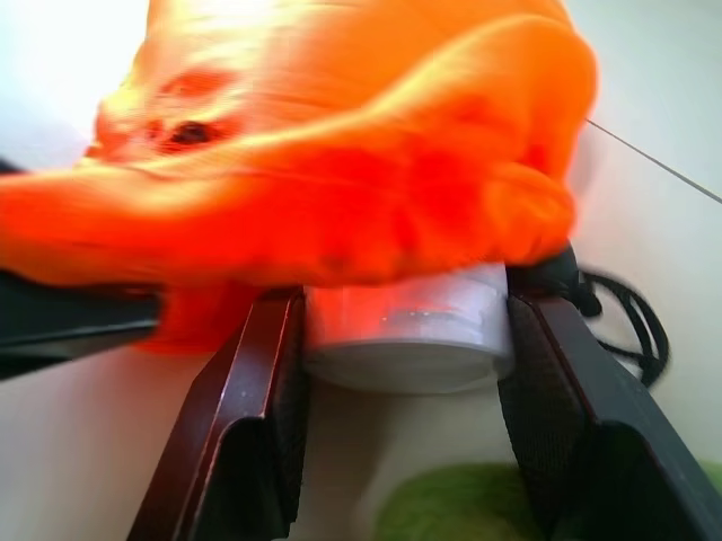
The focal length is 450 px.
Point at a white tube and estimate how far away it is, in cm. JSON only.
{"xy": [406, 333], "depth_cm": 6.6}
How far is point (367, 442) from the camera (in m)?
0.086
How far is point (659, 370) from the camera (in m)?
0.092
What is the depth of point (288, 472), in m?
0.065
